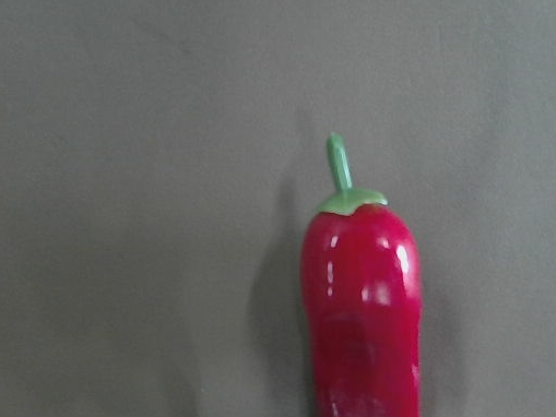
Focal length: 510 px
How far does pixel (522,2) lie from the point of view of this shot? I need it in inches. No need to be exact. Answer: Pixel (522,2) sits 6 inches from the camera.
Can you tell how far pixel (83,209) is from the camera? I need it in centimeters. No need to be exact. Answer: From the viewpoint of this photo, pixel (83,209) is 17 centimeters away.
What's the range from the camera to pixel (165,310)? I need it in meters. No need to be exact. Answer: Pixel (165,310) appears at a camera distance of 0.16 meters.
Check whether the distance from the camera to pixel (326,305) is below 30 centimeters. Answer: yep
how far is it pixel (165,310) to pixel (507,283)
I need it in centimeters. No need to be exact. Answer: A string stretched from pixel (165,310) to pixel (507,283) would measure 11 centimeters.
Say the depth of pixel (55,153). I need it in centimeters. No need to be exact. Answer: The estimated depth of pixel (55,153) from the camera is 17 centimeters.
